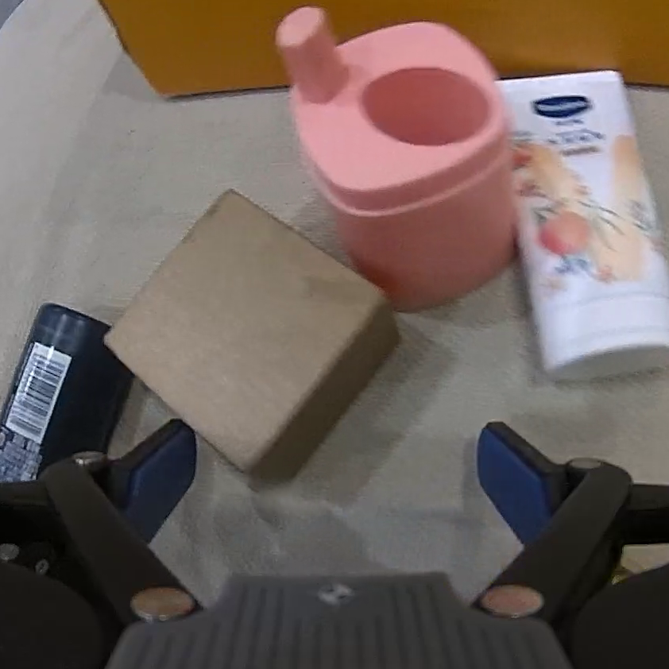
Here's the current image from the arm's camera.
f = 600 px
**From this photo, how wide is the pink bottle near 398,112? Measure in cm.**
About 4.6 centimeters

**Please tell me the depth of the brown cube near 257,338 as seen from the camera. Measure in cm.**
About 14.7 centimeters

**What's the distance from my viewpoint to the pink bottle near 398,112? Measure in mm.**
About 145 millimeters

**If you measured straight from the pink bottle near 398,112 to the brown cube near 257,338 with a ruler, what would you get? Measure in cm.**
About 6.6 centimeters

